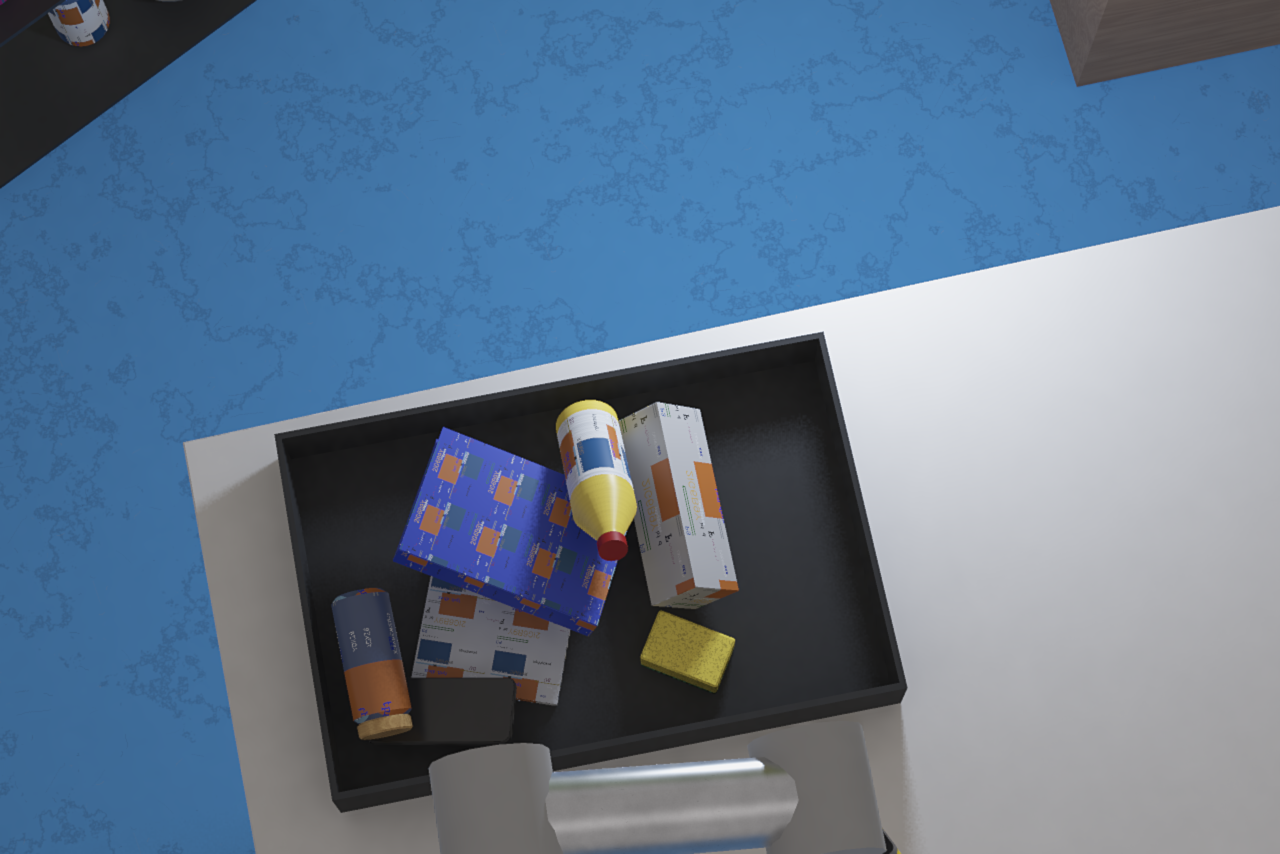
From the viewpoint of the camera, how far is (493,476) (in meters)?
2.590

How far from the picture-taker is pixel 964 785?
101.88 inches

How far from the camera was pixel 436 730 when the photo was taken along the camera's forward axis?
2571 mm

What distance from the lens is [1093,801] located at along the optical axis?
258.2 centimetres

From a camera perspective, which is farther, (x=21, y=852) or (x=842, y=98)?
(x=842, y=98)

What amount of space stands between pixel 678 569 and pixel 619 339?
3.077 ft

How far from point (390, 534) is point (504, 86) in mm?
1108

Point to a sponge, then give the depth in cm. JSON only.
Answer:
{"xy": [687, 652], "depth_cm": 259.4}

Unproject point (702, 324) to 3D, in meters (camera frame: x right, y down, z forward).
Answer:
(0.088, -0.144, 3.477)

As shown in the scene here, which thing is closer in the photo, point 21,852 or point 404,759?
point 404,759

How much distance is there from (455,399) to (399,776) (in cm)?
42.2

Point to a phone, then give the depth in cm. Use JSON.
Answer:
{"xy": [458, 711], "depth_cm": 257.8}

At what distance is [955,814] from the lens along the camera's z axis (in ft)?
8.458

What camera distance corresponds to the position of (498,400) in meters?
2.654

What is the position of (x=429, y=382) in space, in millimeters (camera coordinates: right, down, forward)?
(-294, -62, 3452)

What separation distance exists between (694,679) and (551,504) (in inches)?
9.32

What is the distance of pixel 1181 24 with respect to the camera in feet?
11.359

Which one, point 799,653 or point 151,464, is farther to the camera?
point 151,464

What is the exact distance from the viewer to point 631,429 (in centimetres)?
264.1
